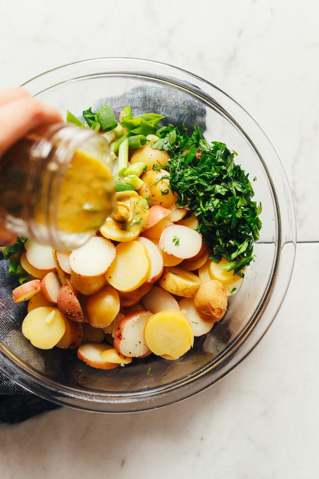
Q1. In the real world, how wide is the halved baby potato at (129, 267), in centimeters?
A1. 3.9 cm

Q2. length the red-skinned potato at (132, 335) please
In centimeters, please.
A2. 3.5 cm

Q3. longest dimension the chopped green onion at (123, 157)
In centimeters, please.
A3. 3.0 cm

Q4. Would you say the yellow potato at (169, 333) is wider than 9 cm?
A4. no

Q5. Guess how far the halved baby potato at (129, 267) is from the lens. In centimeters, please.
A5. 44.7 cm

Q6. What distance separates the red-skinned potato at (132, 335) from the camera, in centimeters?
A6. 45.4 cm

